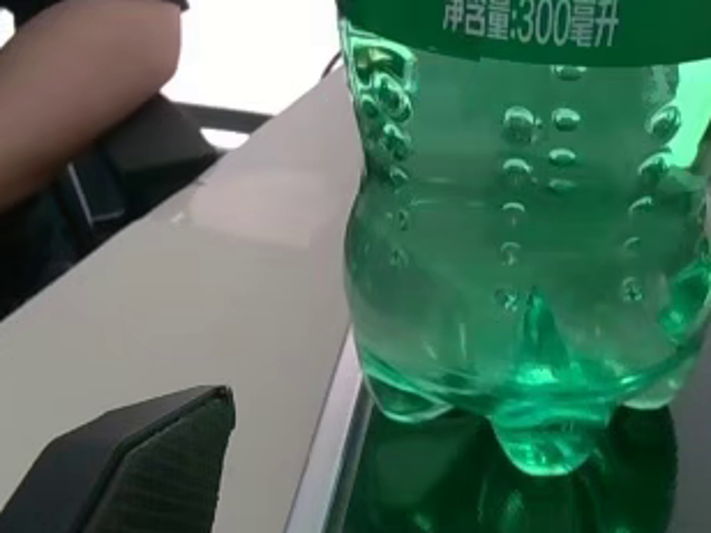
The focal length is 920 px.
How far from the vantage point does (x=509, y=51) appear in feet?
0.377

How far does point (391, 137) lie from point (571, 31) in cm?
3.4

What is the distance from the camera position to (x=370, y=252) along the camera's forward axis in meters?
0.149

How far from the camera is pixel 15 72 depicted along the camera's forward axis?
0.581m

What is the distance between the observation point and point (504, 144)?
12.5cm

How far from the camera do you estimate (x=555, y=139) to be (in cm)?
12.2

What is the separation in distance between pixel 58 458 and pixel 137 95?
582mm

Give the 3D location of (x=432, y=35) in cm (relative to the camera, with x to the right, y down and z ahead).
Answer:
(1.0, -3.0, 11.9)

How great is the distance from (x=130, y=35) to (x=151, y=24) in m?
0.022

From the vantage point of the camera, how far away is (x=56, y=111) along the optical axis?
0.579 m

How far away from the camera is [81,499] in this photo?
0.072 meters

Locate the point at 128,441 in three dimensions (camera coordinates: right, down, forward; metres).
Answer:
(-0.020, 0.015, 0.081)

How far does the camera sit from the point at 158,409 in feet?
0.302

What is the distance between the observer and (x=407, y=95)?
128 mm

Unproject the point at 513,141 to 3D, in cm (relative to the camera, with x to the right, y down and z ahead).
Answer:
(2.2, -1.7, 12.4)

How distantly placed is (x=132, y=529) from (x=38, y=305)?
25.6 cm
